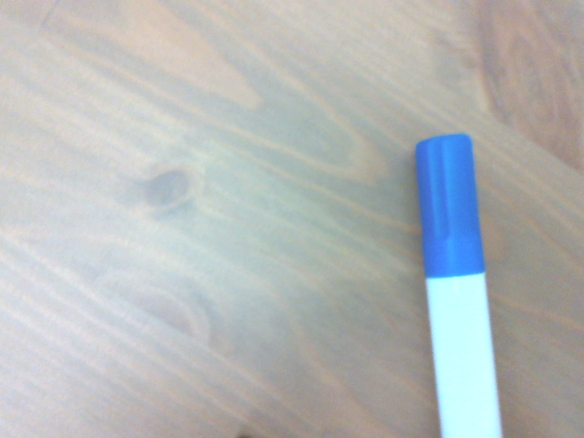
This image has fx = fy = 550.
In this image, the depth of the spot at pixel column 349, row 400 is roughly 15.0 centimetres.
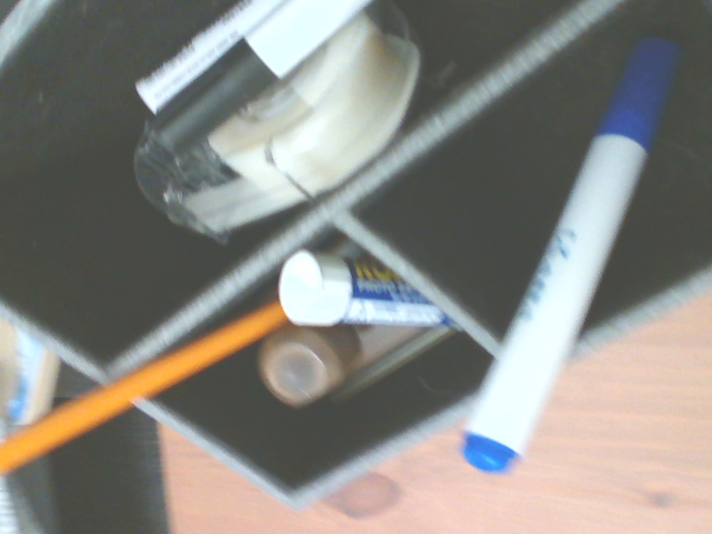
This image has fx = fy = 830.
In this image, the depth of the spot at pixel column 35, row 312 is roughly 21.9 centimetres.
